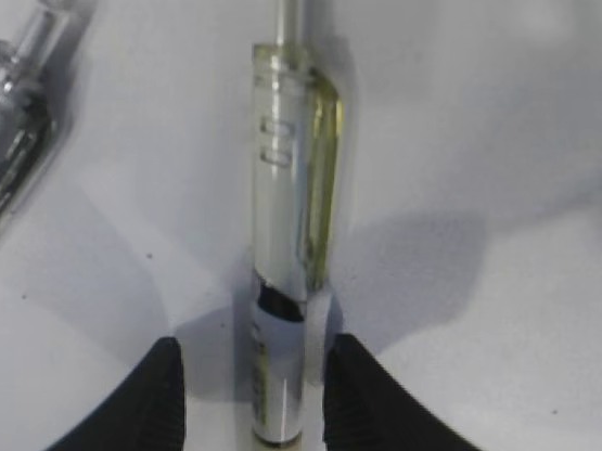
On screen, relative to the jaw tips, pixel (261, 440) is lower.
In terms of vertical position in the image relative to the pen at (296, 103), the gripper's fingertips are further down.
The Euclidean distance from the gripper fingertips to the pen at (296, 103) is 5.8 cm.
